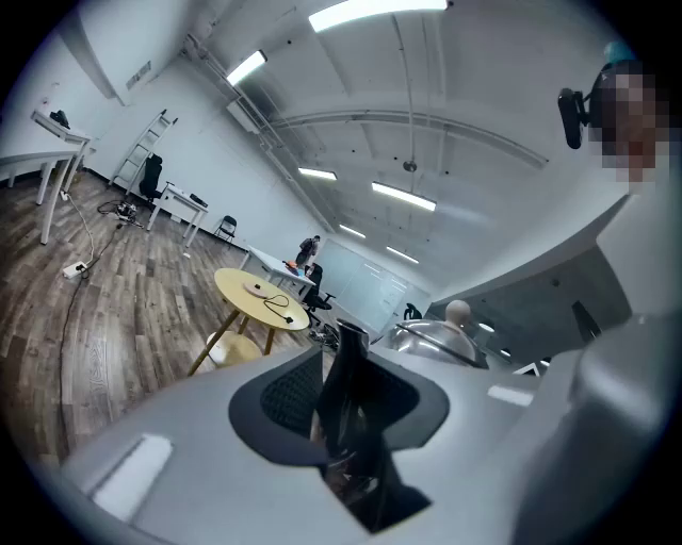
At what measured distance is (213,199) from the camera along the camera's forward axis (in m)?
3.40

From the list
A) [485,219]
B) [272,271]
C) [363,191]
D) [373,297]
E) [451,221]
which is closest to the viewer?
[272,271]

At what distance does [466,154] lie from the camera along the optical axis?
188.1 centimetres

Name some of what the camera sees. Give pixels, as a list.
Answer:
- black spout [346, 389]

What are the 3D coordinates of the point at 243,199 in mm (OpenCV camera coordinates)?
(-2770, -2059, 4102)

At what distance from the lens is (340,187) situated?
5.26 meters

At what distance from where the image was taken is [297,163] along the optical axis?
12.757 ft

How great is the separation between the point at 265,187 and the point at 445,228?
541.8 centimetres

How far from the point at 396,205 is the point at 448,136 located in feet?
8.51

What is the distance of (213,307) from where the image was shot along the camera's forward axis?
155.0 centimetres

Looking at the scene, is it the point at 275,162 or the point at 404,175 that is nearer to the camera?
the point at 404,175

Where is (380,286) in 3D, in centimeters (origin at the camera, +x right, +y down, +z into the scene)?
(162.9, 65.8, 599.8)

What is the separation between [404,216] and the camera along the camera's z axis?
465.0 cm

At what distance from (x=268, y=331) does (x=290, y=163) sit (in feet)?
15.52

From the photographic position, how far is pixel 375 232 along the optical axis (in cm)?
642.8

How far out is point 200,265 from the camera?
84.30 inches

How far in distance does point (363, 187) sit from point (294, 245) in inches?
146.08
